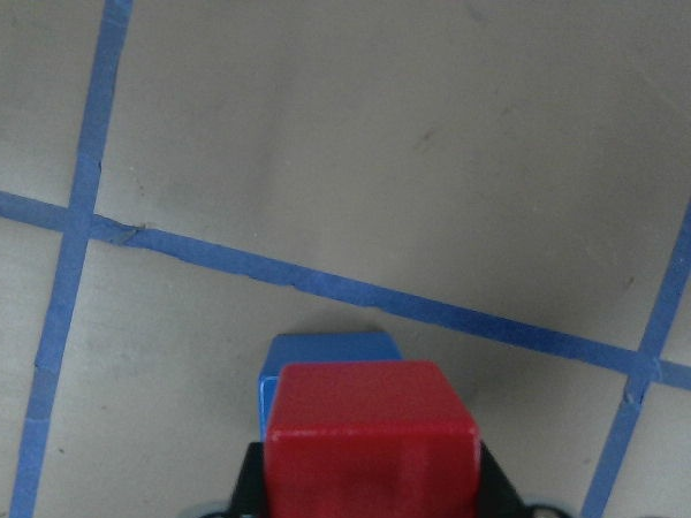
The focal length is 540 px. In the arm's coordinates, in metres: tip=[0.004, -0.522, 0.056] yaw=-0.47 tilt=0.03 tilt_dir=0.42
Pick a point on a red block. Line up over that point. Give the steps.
Red block: pixel (372, 449)
Where the gripper would land: (364, 469)
Offset right in the picture ≈ -0.001 m
Offset up in the picture ≈ 0.017 m
Picture right, in the arm's axes = (cos(yaw), sin(yaw)) = (cos(-0.47), sin(-0.47)) = (0.892, -0.453)
Picture up, in the arm's axes = (-sin(yaw), cos(yaw)) = (0.453, 0.892)
Move = offset right · picture right + offset up · picture up = -0.001 · (0.892, -0.453) + 0.017 · (0.453, 0.892) = (0.007, 0.016) m
Goal = tip + move = (0.004, -0.522) + (0.007, 0.016) = (0.011, -0.506) m
Distance to move = √(0.007² + 0.016²) = 0.017 m
Lined up before moving (within 0.02 m)? 0.017 < 0.02, so yes
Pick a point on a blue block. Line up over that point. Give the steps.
Blue block: pixel (366, 345)
Where the gripper would land: (364, 469)
Offset right in the picture ≈ 0.005 m
Offset up in the picture ≈ 0.027 m
Picture right, in the arm's axes = (cos(yaw), sin(yaw)) = (cos(-0.47), sin(-0.47)) = (0.892, -0.453)
Picture up, in the arm's axes = (-sin(yaw), cos(yaw)) = (0.453, 0.892)
Move = offset right · picture right + offset up · picture up = 0.005 · (0.892, -0.453) + 0.027 · (0.453, 0.892) = (0.017, 0.022) m
Goal = tip + move = (0.004, -0.522) + (0.017, 0.022) = (0.021, -0.500) m
Distance to move = √(0.017² + 0.022²) = 0.028 m
Lined up before moving (within 0.02 m)? 0.028 ≥ 0.02, so no
